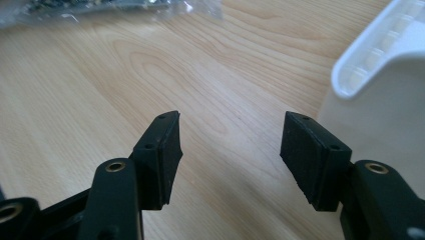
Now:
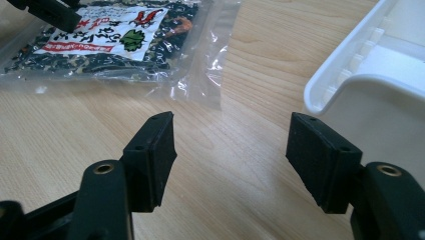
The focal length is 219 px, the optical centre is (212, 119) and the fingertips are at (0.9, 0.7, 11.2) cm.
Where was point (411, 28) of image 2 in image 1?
out of view
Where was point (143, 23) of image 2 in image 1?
out of view
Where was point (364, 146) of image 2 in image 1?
[393, 136]
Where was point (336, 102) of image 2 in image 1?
[373, 85]
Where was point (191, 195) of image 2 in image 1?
[203, 181]
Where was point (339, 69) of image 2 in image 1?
[370, 48]
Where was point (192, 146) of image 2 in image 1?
[204, 130]
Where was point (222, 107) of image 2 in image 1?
[236, 89]
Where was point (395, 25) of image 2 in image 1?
out of view
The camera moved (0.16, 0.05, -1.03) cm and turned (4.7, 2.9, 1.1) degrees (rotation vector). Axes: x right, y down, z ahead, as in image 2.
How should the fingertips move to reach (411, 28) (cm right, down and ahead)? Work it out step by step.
Same point in image 1: out of view, so can't triangulate
Depth ≈ 21.0 cm
Right of the camera ≈ 19.3 cm
Down from the camera ≈ -8.9 cm
Offset = (right, down, depth) - fingertips = (19.3, -8.9, 21.0) - (0.9, 0.7, 11.2) = (18.4, -9.6, 9.8) cm
Between the fingers? no
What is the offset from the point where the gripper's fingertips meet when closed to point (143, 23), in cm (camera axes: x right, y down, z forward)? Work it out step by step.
Same point in image 1: out of view, so can't triangulate
Depth ≈ 24.0 cm
Right of the camera ≈ -7.6 cm
Down from the camera ≈ -10.7 cm
Offset = (right, down, depth) - fingertips = (-7.6, -10.7, 24.0) - (0.9, 0.7, 11.2) = (-8.5, -11.4, 12.8) cm
Between the fingers? no
